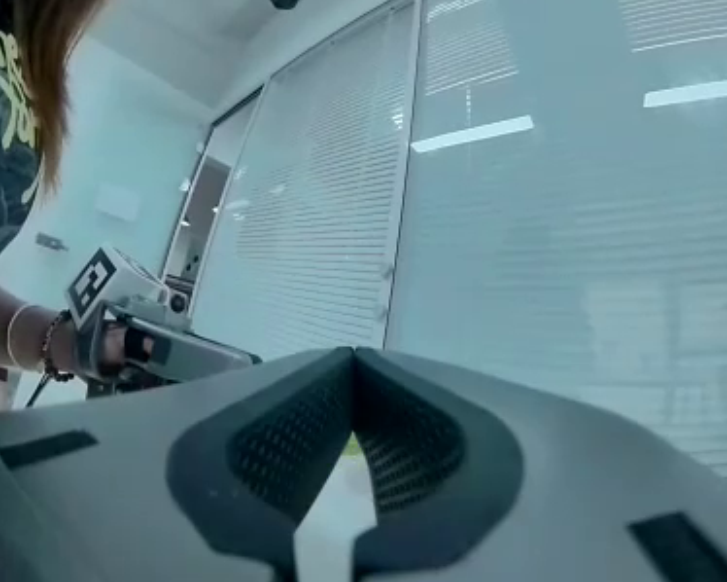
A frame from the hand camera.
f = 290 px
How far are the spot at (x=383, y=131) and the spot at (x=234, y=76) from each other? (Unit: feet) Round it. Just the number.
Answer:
6
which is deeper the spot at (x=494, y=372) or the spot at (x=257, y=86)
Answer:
spot at (x=257, y=86)
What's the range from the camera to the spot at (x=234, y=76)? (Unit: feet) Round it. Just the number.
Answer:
6
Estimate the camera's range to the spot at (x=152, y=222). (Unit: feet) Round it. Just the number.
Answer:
5
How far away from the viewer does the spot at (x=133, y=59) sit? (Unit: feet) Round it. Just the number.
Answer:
4
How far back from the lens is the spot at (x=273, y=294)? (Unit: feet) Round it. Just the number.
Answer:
3
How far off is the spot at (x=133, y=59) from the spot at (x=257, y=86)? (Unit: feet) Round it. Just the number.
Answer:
3
